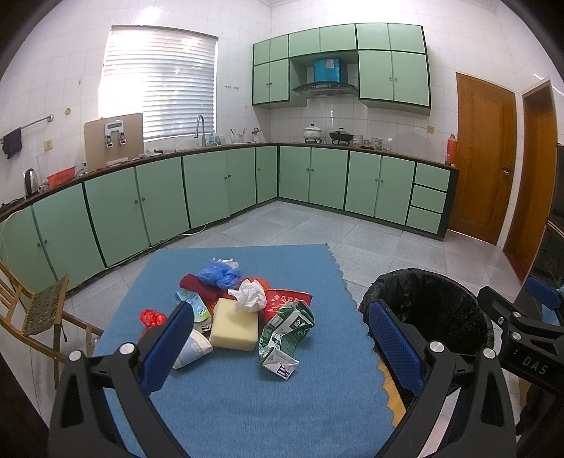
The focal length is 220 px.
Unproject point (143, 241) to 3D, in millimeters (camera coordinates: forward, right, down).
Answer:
(1483, -1111, 15)

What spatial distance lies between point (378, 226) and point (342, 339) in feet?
6.446

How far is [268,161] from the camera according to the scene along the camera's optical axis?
245.8 centimetres

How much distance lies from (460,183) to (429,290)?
2239mm

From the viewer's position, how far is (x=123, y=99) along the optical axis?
1.276 metres

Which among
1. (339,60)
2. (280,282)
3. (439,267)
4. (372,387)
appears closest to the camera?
(372,387)

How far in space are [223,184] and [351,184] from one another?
1.329m

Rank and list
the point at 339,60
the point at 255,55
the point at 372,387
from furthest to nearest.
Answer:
1. the point at 255,55
2. the point at 339,60
3. the point at 372,387

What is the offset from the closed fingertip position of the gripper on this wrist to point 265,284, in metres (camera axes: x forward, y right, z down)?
(0.322, -0.034, 0.060)

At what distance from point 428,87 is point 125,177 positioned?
2766 millimetres

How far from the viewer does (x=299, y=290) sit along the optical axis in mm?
482

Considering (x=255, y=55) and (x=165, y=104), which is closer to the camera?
(x=165, y=104)

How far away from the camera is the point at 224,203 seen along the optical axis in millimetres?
2079

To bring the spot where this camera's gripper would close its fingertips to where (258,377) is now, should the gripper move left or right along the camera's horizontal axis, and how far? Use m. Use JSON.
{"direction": "left", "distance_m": 0.036}

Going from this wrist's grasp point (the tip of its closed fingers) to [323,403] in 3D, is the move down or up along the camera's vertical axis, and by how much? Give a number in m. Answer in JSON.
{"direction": "down", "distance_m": 0.202}

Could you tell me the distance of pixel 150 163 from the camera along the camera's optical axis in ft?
4.417

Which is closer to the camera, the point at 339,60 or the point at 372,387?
the point at 372,387

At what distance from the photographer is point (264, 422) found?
0.709 feet

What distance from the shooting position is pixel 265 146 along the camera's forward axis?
7.668 ft

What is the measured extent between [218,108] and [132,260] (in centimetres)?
196.4

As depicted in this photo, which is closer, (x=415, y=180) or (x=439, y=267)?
(x=439, y=267)

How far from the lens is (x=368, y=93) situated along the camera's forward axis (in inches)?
68.16

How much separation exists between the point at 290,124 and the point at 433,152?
197.0 centimetres

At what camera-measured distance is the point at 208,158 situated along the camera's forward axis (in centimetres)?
177.3

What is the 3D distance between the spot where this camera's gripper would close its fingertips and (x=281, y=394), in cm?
23.1

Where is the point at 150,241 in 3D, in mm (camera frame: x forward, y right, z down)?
(1539, -1079, 15)

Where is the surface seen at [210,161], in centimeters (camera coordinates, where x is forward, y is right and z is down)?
(180.4, -64.6, -71.1)
